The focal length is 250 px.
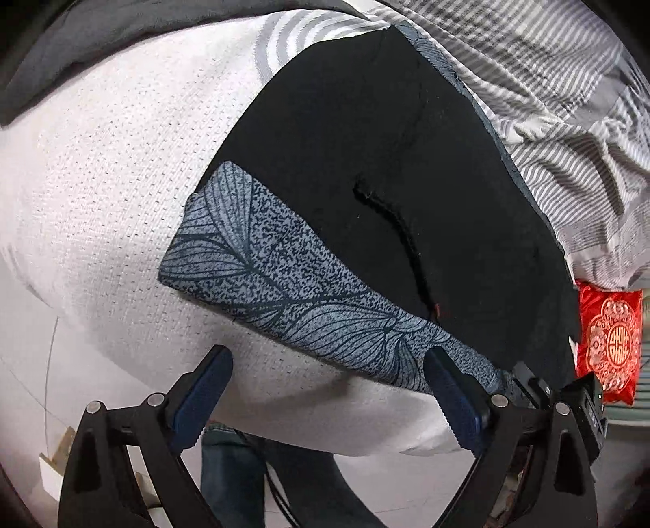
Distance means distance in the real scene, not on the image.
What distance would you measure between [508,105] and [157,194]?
50.0cm

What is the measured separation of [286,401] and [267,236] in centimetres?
9.5

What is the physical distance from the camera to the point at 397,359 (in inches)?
4.79

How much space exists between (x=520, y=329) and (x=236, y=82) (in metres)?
0.291

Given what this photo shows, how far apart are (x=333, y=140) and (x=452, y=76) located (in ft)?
0.832

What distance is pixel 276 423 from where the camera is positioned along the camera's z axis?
13.6cm

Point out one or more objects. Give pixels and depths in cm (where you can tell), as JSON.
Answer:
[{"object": "rumpled grey-striped quilt", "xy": [549, 102]}, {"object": "dark drawstring", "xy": [408, 238], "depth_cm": 12.5}, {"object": "red embroidered cushion", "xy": [609, 337]}, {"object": "pants", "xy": [406, 171], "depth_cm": 12.9}, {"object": "bed", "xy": [102, 195]}, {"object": "blue leaf-print band", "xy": [293, 293]}]

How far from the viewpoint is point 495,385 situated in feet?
0.519

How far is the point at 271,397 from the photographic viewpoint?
129mm

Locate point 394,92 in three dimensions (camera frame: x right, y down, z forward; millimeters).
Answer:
(47, -128, 137)

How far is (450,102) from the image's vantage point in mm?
184

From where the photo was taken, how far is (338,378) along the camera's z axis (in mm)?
137

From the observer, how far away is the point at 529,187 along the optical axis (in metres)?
0.352

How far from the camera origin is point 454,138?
168mm

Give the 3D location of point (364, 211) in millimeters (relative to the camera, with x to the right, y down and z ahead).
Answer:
(17, -30, 115)

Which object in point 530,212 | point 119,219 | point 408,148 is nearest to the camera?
point 119,219

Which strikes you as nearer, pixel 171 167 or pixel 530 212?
pixel 171 167

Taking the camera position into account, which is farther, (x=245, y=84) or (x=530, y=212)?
(x=530, y=212)
